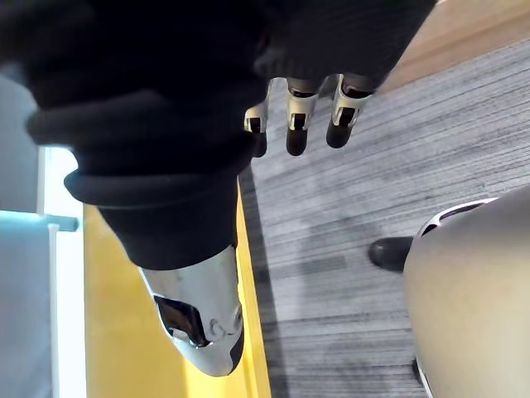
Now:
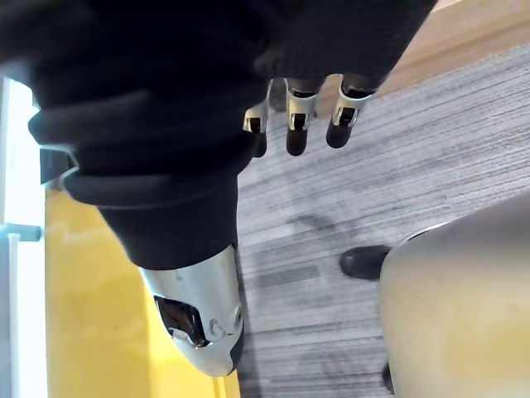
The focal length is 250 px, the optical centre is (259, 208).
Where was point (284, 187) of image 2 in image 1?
[310, 178]
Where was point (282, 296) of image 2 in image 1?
[308, 286]
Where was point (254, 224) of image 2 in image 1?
[280, 215]
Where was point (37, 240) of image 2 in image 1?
[74, 230]
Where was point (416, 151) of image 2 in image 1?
[451, 137]
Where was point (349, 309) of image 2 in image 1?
[378, 300]
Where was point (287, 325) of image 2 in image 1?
[314, 315]
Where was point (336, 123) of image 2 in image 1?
on the gripper
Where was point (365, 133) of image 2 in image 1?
[396, 120]
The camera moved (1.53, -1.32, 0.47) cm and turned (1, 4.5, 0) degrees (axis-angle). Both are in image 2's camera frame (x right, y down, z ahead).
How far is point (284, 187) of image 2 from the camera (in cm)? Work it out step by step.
Same point in image 1: (310, 178)
Lens distortion: small
With the camera's turn undone = (310, 178) rotated by (-1, -4.5, 0) degrees = (290, 183)
Parallax in x = 290 − 284 = 6 px, too small to triangulate
Depth by eye ≈ 62.3 cm
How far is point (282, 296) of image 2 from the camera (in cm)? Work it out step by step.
Same point in image 1: (308, 286)
Lens distortion: small
With the camera's turn undone = (308, 286) rotated by (-1, -4.5, 0) degrees = (288, 290)
Parallax in x = 288 − 282 = 6 px, too small to triangulate
Depth by eye ≈ 58.0 cm
